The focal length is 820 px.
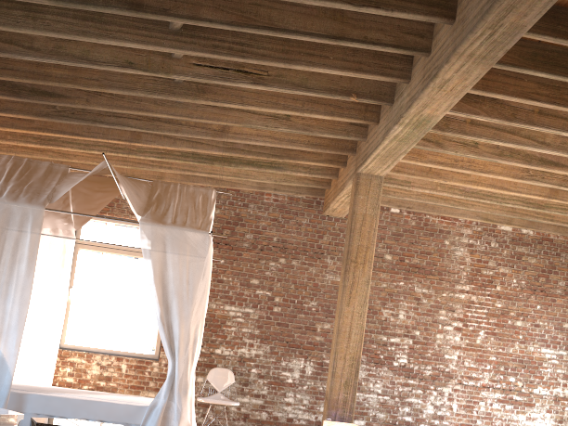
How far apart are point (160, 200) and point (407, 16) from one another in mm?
3441

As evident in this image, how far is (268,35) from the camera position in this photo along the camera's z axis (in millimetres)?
6674

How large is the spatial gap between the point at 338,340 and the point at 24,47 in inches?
156

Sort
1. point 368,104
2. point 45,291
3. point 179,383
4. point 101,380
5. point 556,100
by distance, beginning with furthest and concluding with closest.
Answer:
point 101,380, point 45,291, point 368,104, point 179,383, point 556,100

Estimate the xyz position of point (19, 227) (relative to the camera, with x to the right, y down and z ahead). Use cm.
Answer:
(-230, 15, 740)

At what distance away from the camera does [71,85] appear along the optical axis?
7.65m

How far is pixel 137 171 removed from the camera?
438 inches

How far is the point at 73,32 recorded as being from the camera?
6.52m

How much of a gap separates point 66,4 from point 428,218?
22.0 feet

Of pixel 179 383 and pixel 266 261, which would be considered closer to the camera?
pixel 179 383

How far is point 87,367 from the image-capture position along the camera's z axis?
10662mm

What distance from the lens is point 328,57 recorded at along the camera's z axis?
6694 millimetres

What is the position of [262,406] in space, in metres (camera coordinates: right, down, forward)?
(-0.30, 2.57, 10.78)

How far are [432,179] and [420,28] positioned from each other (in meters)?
3.70

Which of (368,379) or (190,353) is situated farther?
(368,379)

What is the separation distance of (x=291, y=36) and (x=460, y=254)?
6.13m

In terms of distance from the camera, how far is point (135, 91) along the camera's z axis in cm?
769

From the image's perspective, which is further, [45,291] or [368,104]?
[45,291]

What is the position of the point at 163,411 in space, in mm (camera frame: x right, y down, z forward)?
(-1071, 1762, 7232)

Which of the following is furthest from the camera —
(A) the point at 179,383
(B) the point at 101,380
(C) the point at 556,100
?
(B) the point at 101,380

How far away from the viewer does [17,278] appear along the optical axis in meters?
7.31

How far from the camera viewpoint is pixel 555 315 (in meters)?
11.4

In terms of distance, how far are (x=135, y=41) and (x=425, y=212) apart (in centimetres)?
591
